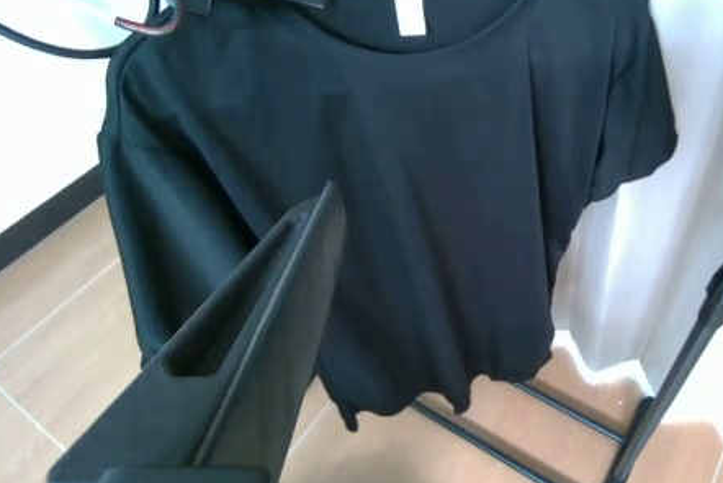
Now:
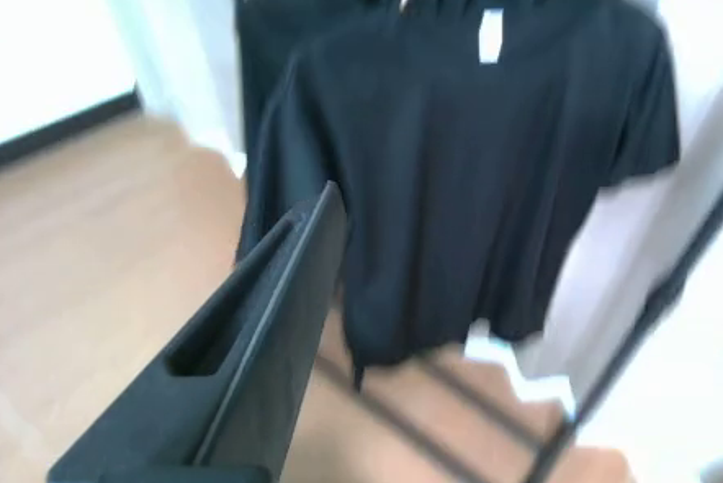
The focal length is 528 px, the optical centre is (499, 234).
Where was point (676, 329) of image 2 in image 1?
out of view
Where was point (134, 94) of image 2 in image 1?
hidden
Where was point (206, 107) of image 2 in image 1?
hidden
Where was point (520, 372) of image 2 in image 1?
[585, 363]
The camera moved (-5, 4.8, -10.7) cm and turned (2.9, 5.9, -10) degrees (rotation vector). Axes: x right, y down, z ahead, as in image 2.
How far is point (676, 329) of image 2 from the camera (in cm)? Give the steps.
In image 1: out of view, so can't triangulate
Depth by eye ≈ 100.3 cm
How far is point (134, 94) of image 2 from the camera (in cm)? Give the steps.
In image 1: hidden, so can't triangulate
Depth by eye ≈ 169.8 cm
